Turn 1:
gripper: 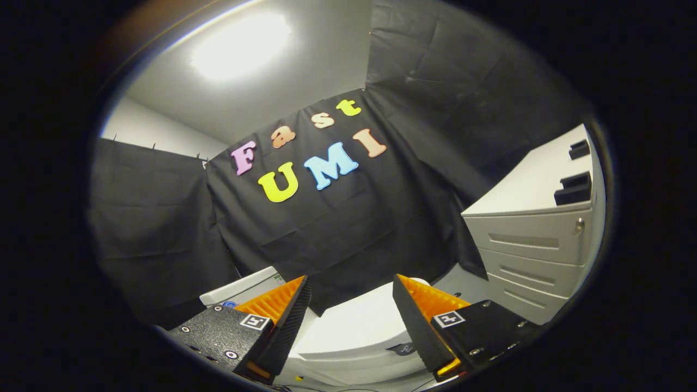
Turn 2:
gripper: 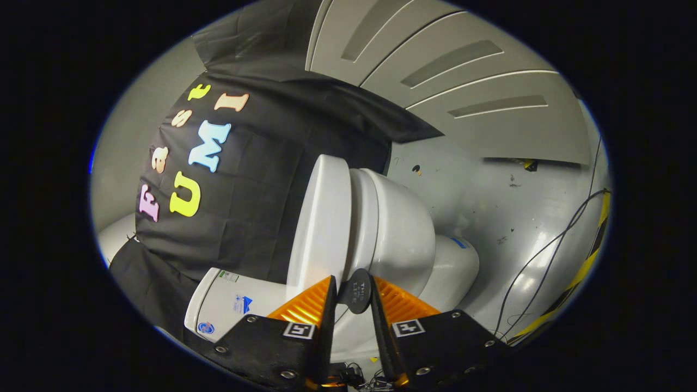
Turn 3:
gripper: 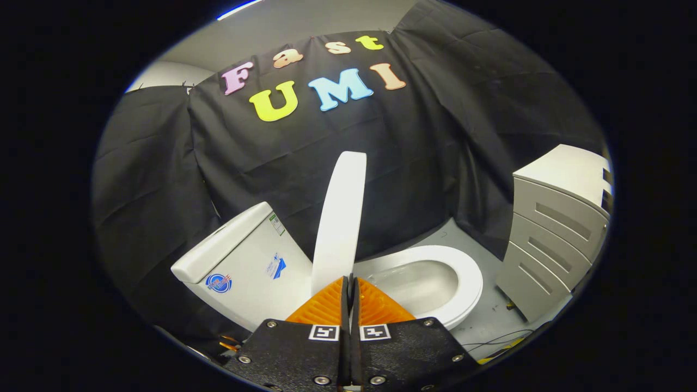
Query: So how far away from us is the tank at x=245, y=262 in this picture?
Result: Around 1.0 ft.
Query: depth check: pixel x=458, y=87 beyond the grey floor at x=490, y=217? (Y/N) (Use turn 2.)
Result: N.
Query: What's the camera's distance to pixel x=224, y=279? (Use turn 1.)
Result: Around 2.9 ft.
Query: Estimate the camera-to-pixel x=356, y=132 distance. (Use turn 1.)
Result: Around 4.6 ft.
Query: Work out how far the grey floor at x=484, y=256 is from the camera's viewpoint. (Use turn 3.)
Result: Around 2.3 ft.
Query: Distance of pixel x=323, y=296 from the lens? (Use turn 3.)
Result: Around 0.3 ft.
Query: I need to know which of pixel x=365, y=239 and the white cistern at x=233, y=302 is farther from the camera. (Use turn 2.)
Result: The white cistern at x=233, y=302.
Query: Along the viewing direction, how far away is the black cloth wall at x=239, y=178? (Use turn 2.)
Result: Around 3.0 ft.
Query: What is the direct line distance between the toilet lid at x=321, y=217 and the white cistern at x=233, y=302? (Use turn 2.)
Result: Around 1.5 ft.
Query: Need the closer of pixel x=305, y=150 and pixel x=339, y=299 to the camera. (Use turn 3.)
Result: Pixel x=339, y=299.
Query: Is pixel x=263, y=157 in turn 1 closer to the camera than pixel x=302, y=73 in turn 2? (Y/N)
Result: N.
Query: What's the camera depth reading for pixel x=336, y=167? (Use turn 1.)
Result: Around 4.3 ft.
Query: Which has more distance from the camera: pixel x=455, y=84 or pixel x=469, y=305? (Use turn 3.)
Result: Pixel x=455, y=84.
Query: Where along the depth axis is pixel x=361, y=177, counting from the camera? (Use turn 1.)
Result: Around 4.2 ft.
